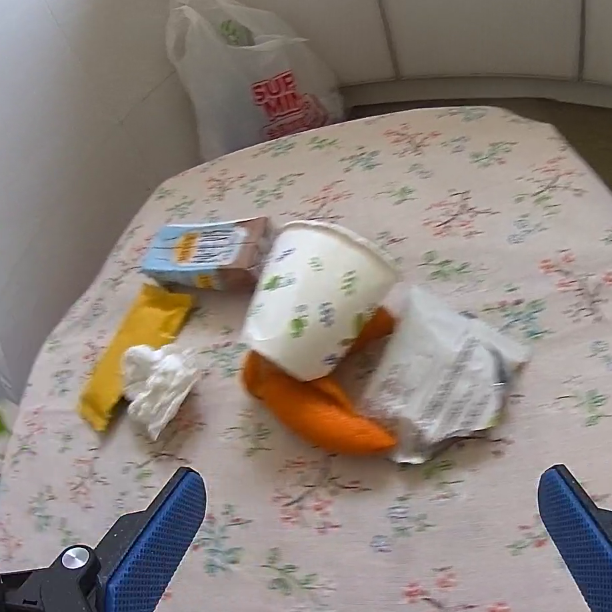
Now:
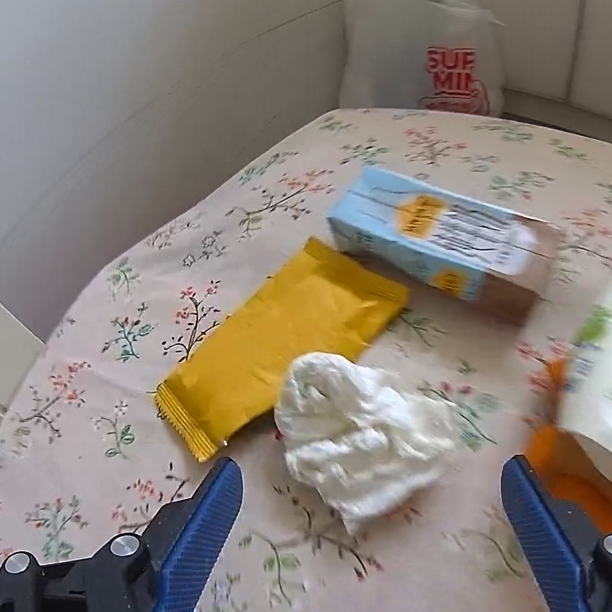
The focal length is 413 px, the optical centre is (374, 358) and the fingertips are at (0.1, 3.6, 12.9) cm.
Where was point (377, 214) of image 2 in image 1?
[164, 256]
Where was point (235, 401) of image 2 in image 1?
[109, 393]
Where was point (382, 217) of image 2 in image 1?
[167, 257]
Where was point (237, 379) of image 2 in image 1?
[109, 380]
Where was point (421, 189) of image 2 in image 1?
[186, 230]
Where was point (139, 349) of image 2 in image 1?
[68, 386]
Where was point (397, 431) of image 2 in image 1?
[169, 374]
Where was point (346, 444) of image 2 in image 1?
[148, 390]
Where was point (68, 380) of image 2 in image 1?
[35, 420]
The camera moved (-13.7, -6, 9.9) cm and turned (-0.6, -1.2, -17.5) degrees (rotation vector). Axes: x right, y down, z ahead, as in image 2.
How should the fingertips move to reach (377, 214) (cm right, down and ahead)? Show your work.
Match in image 1: (164, 256)
Lens distortion: too large to triangulate
Depth by eye ≈ 21.3 cm
Right of the camera ≈ 0.2 cm
Down from the camera ≈ -7.8 cm
From the fingertips = (right, down, depth) - fingertips = (0.2, -7.8, 21.3) - (0.1, 3.6, 12.9) = (0.1, -11.4, 8.4) cm
Between the fingers? no
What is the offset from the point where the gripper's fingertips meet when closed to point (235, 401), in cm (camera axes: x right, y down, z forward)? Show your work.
Match in image 1: (109, 393)
Lens distortion: too large to triangulate
Depth by eye ≈ 18.5 cm
Right of the camera ≈ -6.5 cm
Down from the camera ≈ 2.0 cm
From the fingertips = (right, down, depth) - fingertips = (-6.5, 2.0, 18.5) - (0.1, 3.6, 12.9) = (-6.6, -1.6, 5.6) cm
Between the fingers? no
